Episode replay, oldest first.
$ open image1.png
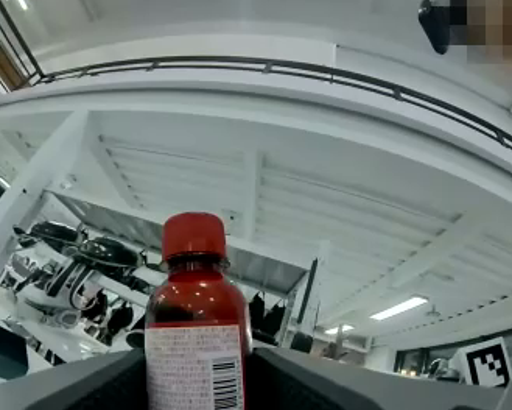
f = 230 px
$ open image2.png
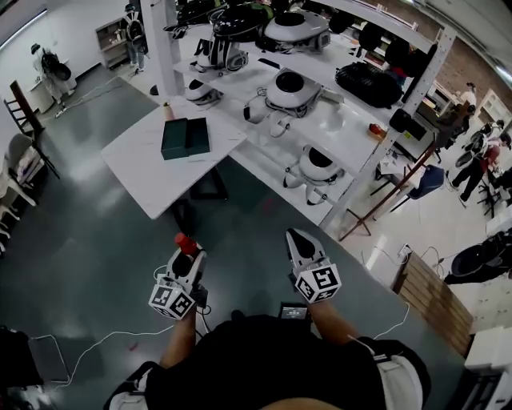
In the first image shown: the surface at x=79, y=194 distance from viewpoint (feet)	4.2
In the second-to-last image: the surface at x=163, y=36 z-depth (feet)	11.1
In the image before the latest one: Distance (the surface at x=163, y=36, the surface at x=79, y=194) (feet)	11.5
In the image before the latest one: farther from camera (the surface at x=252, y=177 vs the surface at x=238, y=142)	surface at x=252, y=177
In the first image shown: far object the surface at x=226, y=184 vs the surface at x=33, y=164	surface at x=226, y=184
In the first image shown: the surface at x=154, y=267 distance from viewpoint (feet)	3.9
